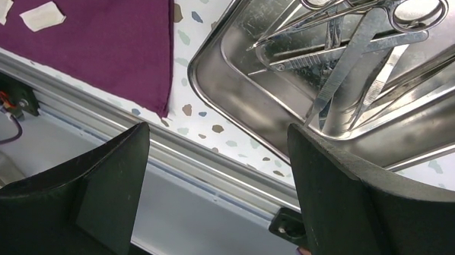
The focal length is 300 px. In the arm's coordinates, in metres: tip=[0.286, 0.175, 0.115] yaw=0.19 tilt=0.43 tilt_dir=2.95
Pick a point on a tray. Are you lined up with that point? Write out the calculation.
Tray: pixel (233, 67)
Spot straight below the gripper: (274, 31)
Gap right in the image ≈ -0.032 m
Gap up in the image ≈ -0.047 m
Image right, in the arm's axes = (cos(yaw), sin(yaw)) = (cos(0.19), sin(0.19)) = (0.982, 0.189)
Image up, in the arm's axes = (-sin(yaw), cos(yaw)) = (-0.189, 0.982)
Move = gap right × image right + gap up × image up = -0.032 × (0.982, 0.189) + (-0.047) × (-0.189, 0.982) = (-0.023, -0.052) m
New position = tip + move = (0.286, 0.175) + (-0.023, -0.052) = (0.263, 0.123) m
Distance to move = √((-0.023)² + (-0.052)²) = 0.057 m
Lined up (within 0.02 m)? 0.057 ≥ 0.02, so no
